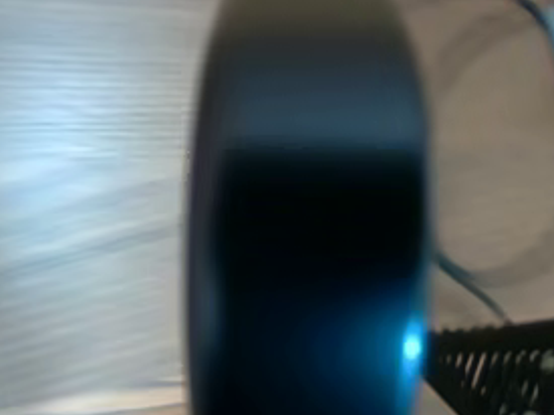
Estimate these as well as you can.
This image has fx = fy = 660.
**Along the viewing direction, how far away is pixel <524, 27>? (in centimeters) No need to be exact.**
Approx. 49 centimeters

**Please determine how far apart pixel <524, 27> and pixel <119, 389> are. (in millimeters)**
Approx. 377 millimeters

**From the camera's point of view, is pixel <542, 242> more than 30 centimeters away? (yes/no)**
Yes

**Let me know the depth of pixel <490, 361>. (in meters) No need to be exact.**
Approx. 0.26 meters

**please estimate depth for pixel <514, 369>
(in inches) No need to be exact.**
Approx. 10 inches

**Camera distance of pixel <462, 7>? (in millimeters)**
Approx. 458 millimeters

